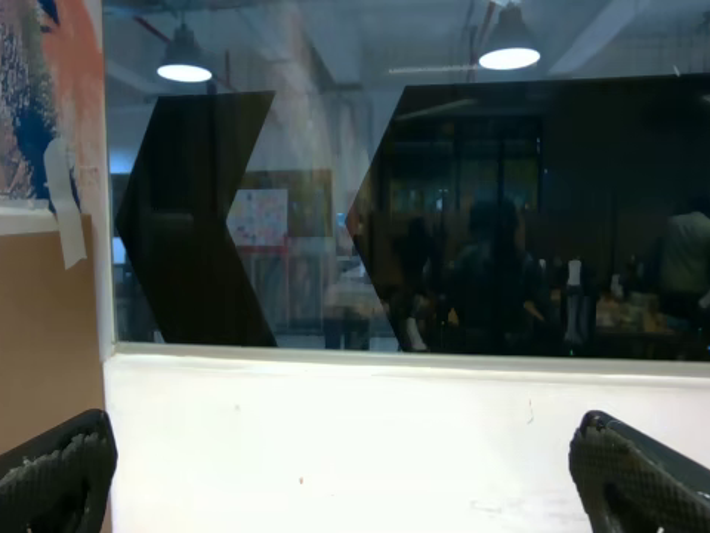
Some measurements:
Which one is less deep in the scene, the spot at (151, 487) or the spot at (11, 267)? spot at (11, 267)
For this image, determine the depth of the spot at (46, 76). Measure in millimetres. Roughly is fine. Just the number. 673
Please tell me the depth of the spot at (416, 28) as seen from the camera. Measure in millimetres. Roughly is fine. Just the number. 723
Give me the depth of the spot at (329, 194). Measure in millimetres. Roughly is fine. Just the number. 763
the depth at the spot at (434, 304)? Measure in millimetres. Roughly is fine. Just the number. 760
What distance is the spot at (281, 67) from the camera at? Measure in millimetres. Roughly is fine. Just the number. 751
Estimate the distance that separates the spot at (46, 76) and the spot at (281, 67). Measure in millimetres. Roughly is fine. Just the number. 341
